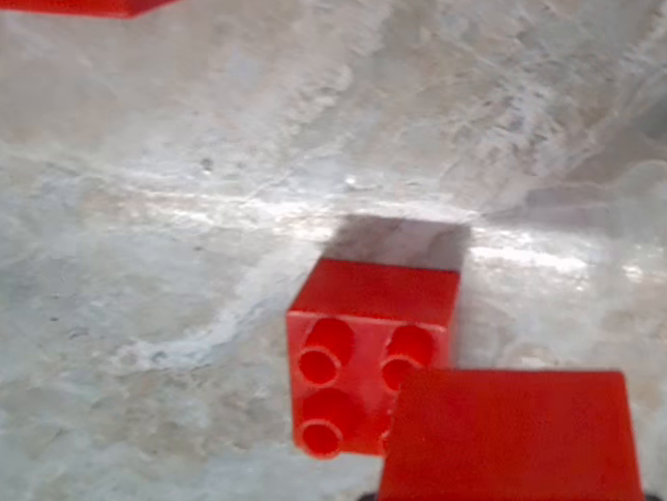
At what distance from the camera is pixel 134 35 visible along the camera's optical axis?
15.0 centimetres

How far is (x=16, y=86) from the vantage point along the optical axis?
163 mm

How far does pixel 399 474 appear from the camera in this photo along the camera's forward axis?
0.09m

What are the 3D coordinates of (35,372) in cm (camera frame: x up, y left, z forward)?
(-2.5, 6.6, 19.8)

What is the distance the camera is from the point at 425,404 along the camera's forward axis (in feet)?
0.31

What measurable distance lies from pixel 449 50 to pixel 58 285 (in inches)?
4.12

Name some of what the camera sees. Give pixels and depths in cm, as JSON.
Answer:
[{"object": "small red brick", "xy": [511, 447], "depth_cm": 8.8}]

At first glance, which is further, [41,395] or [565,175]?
[41,395]

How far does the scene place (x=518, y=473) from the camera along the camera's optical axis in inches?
3.34

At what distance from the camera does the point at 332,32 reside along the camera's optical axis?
136mm

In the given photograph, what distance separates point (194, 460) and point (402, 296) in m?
0.08

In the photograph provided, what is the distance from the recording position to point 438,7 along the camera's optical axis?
127 millimetres

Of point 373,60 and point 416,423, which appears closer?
point 416,423

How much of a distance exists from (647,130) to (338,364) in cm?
7.3

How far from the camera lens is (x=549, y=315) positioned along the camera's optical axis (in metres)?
0.15

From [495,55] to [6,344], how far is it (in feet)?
0.44

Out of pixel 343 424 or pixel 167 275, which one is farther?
pixel 167 275

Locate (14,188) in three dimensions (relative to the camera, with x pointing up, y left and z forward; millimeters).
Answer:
(14, 65, 175)
